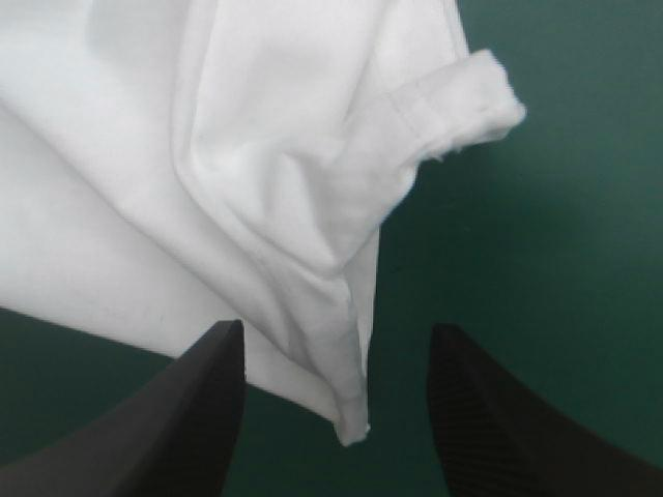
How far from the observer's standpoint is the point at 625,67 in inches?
5.31

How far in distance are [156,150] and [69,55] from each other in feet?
0.130

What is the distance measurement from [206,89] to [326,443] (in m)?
0.130

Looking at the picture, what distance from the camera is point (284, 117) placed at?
0.155 metres

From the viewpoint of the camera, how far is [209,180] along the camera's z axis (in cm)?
15.7

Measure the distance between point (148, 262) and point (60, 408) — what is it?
3.35 inches

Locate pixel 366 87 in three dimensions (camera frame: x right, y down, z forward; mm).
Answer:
(11, -40, 151)

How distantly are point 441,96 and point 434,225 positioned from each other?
1.65 inches

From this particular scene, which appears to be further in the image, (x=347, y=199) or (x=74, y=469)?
(x=347, y=199)

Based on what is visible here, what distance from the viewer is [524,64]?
0.458 feet

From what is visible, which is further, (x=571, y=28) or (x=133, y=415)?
(x=571, y=28)

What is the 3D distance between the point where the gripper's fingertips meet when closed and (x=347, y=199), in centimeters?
4.4

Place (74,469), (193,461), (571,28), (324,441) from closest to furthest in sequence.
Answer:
(74,469)
(193,461)
(571,28)
(324,441)

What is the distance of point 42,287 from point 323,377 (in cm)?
11.3

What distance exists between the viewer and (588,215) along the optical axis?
0.147m

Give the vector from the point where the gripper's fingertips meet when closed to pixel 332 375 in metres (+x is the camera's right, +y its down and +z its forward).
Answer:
(-0.001, 0.016, 0.042)

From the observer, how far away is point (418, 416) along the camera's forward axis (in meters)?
0.177

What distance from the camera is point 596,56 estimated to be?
0.136m

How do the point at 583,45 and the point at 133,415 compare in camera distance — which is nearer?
the point at 133,415

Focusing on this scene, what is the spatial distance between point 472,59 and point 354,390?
4.22 inches

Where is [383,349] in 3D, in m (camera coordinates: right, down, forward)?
(0.018, 0.042, 0.173)

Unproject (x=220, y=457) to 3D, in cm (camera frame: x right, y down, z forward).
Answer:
(-2.2, 4.6, 10.2)

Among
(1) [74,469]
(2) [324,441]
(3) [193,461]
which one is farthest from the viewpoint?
(2) [324,441]

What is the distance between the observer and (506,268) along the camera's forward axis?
0.513ft

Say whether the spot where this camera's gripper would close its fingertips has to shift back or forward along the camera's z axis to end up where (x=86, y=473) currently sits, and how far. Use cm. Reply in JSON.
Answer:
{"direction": "back", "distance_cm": 6.0}

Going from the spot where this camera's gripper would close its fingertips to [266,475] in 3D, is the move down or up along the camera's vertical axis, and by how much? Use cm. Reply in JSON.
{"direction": "down", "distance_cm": 6.4}

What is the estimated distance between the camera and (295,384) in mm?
179
